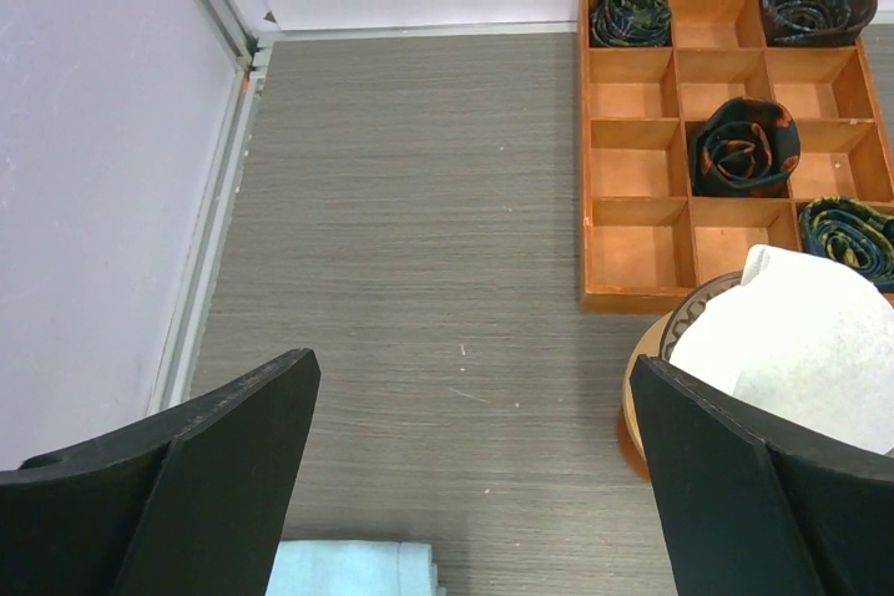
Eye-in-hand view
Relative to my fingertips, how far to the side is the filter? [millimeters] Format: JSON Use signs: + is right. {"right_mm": 152}
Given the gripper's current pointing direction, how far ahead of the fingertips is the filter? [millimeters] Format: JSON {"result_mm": 55}
